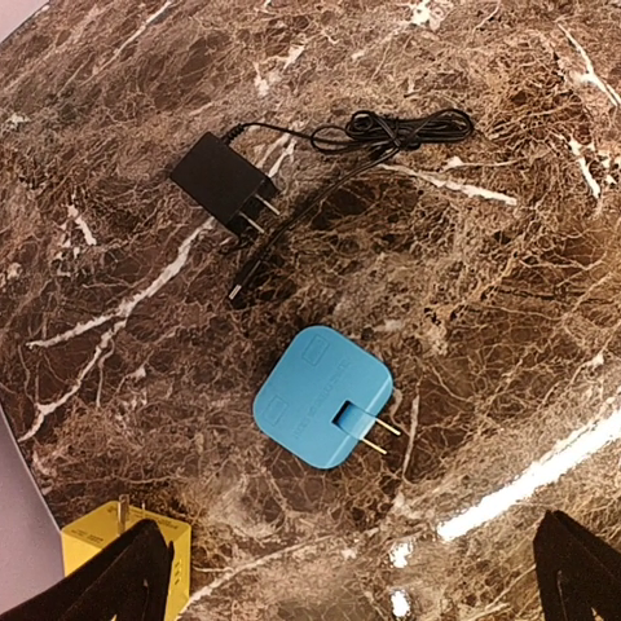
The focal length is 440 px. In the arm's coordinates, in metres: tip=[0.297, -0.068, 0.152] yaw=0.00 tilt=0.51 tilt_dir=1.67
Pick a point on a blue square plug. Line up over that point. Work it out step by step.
Blue square plug: pixel (321, 400)
Going straight down, the gripper lands at: (366, 439)
Error right in the picture ≈ -0.023 m
Error up in the picture ≈ 0.021 m
Picture right, in the arm's axes = (cos(yaw), sin(yaw)) = (cos(0.00), sin(0.00)) = (1.000, 0.000)
Picture up, in the arm's axes = (-sin(yaw), cos(yaw)) = (0.000, 1.000)
Move = error right × picture right + error up × picture up = -0.023 × (1.000, 0.000) + 0.021 × (0.000, 1.000) = (-0.023, 0.021) m
Goal = tip + move = (0.297, -0.068) + (-0.023, 0.021) = (0.274, -0.047) m
Distance to move = √((-0.023)² + 0.021²) = 0.031 m
Lined up to begin with (within 0.02 m)? 0.031 ≥ 0.02, so no
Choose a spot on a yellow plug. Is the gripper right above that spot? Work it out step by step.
Yellow plug: pixel (102, 524)
Going straight down, the gripper lands at: (366, 439)
Error right in the picture ≈ -0.150 m
Error up in the picture ≈ -0.054 m
Picture right, in the arm's axes = (cos(yaw), sin(yaw)) = (cos(0.00), sin(0.00)) = (1.000, 0.000)
Picture up, in the arm's axes = (-sin(yaw), cos(yaw)) = (0.000, 1.000)
Move = error right × picture right + error up × picture up = -0.150 × (1.000, 0.000) + (-0.054) × (0.000, 1.000) = (-0.150, -0.054) m
Goal = tip + move = (0.297, -0.068) + (-0.150, -0.054) = (0.147, -0.122) m
Distance to move = √((-0.150)² + (-0.054)²) = 0.159 m
Lined up (within 0.02 m)? 0.159 ≥ 0.02, so no
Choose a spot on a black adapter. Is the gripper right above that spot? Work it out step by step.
Black adapter: pixel (217, 177)
Going straight down, the gripper lands at: (366, 439)
Error right in the picture ≈ -0.075 m
Error up in the picture ≈ 0.138 m
Picture right, in the arm's axes = (cos(yaw), sin(yaw)) = (cos(0.00), sin(0.00)) = (1.000, 0.000)
Picture up, in the arm's axes = (-sin(yaw), cos(yaw)) = (0.000, 1.000)
Move = error right × picture right + error up × picture up = -0.075 × (1.000, 0.000) + 0.138 × (0.000, 1.000) = (-0.075, 0.138) m
Goal = tip + move = (0.297, -0.068) + (-0.075, 0.138) = (0.222, 0.070) m
Distance to move = √((-0.075)² + 0.138²) = 0.157 m
Lined up (within 0.02 m)? 0.157 ≥ 0.02, so no
